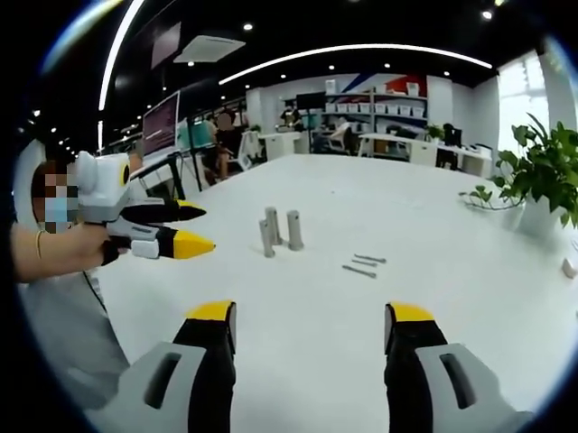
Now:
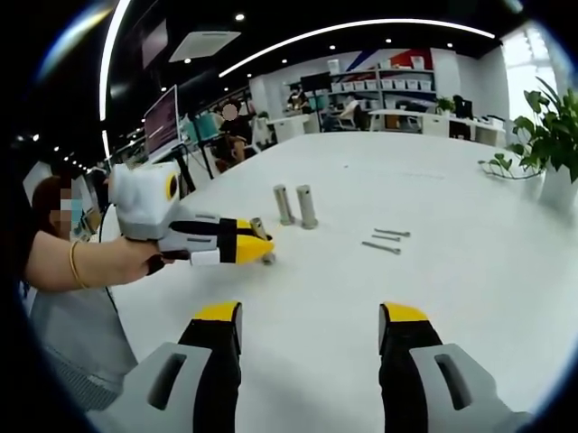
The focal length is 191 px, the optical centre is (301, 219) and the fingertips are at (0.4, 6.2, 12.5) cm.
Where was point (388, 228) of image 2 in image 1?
[366, 255]
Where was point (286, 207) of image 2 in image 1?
[276, 229]
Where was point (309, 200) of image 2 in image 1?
[297, 225]
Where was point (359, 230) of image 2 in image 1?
[341, 253]
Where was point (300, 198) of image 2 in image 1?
[289, 222]
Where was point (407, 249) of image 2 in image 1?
[383, 274]
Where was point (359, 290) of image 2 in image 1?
[338, 308]
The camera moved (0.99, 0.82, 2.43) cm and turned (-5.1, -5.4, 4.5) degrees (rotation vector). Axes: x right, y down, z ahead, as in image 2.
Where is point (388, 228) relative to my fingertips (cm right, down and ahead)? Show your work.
In image 1: (366, 255)
Lens distortion: small
Corrected for the turn = (366, 255) rotated by (5.1, 5.4, -4.5) degrees = (388, 233)
Disparity in y = 233 - 228 = 5 px, too small to triangulate
Estimated depth ≈ 25.2 cm
Right of the camera ≈ 12.4 cm
Down from the camera ≈ 1.3 cm
From the fingertips = (right, down, depth) - fingertips = (12.4, 1.3, 25.2) - (0.4, 6.2, 12.5) = (12.0, -4.9, 12.7) cm
Between the fingers? no
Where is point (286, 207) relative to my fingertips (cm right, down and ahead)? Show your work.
In image 1: (276, 229)
Lens distortion: small
Corrected for the turn = (276, 229) rotated by (5.1, 5.4, -4.5) degrees = (294, 213)
Disparity in x = 294 - 286 = 8 px, too small to triangulate
Estimated depth ≈ 29.3 cm
Right of the camera = (x - centre x) · depth / focal length = (286 - 301) · 29.3 / 191 = -2.3 cm
Down from the camera = (y - centre y) · depth / focal length = (207 - 219) · 29.3 / 191 = -1.8 cm
From the fingertips = (right, down, depth) - fingertips = (-2.3, -1.8, 29.3) - (0.4, 6.2, 12.5) = (-2.7, -8.0, 16.8) cm
Between the fingers? no
